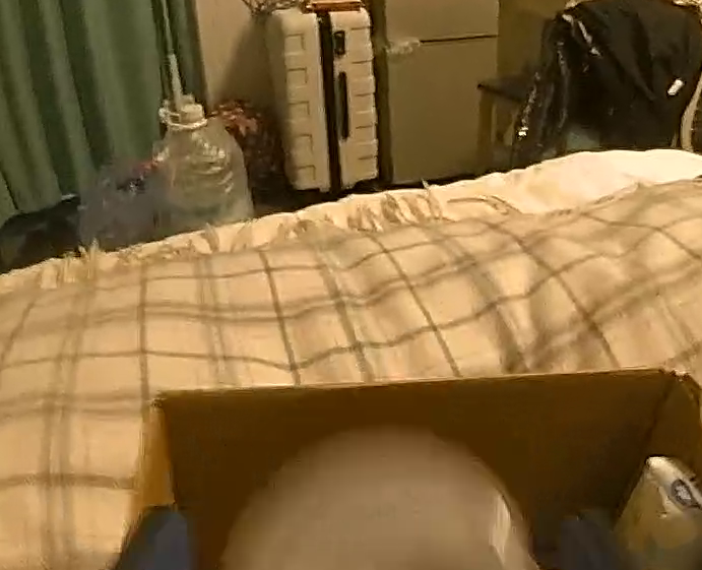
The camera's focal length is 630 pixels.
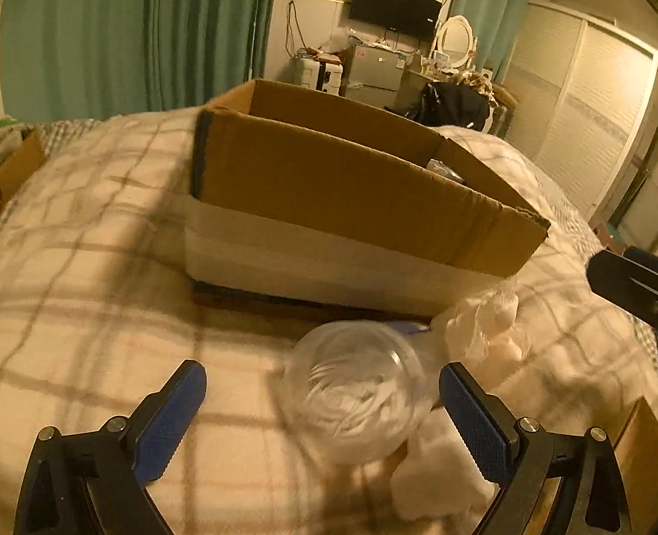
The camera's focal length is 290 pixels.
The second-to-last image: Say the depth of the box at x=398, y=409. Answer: The range from the camera to the box at x=398, y=409 is 0.7ft.
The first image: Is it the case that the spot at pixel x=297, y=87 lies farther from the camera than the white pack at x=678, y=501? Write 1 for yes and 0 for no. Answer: 1
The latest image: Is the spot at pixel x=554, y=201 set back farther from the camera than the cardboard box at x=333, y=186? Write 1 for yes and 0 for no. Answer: 1
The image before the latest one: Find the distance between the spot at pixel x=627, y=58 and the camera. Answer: The distance from the camera to the spot at pixel x=627, y=58 is 4.0ft.
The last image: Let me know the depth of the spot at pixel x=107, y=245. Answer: The camera is separated from the spot at pixel x=107, y=245 by 0.5ft.
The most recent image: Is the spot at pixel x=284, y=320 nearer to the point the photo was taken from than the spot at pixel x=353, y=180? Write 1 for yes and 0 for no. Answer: 0
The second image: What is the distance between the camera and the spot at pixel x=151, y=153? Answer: Along the camera's viewing axis, the spot at pixel x=151, y=153 is 0.8ft out.
